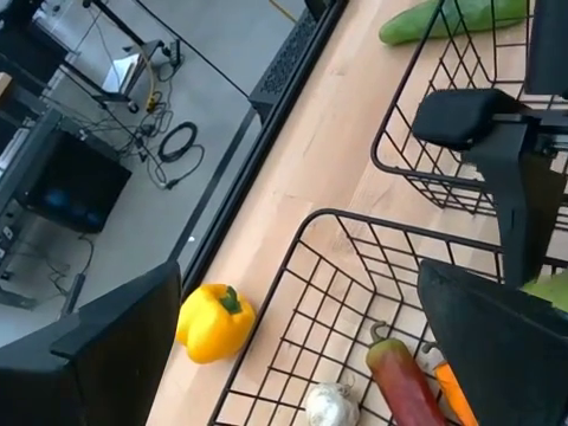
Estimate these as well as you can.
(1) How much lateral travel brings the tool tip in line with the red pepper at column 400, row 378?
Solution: Around 99 mm to the right.
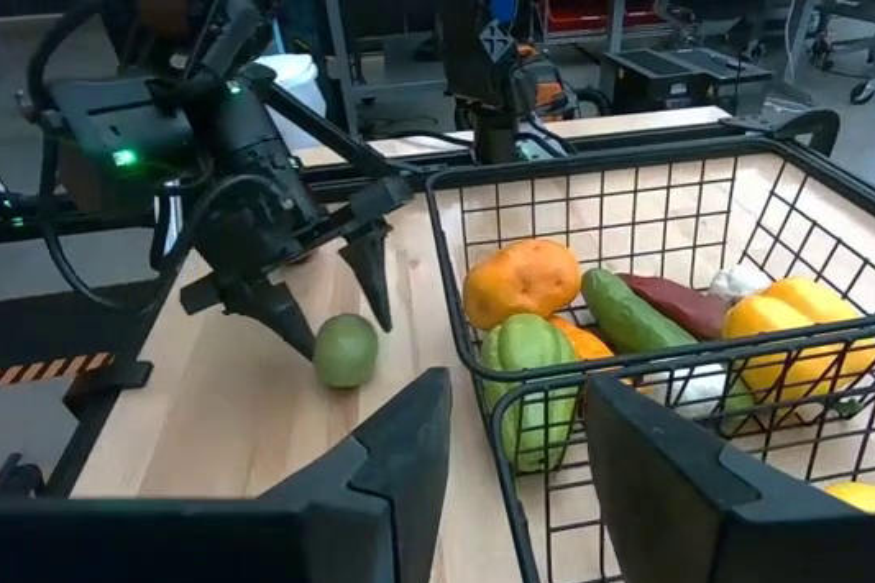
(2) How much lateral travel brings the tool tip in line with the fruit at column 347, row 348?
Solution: Around 101 mm to the left.
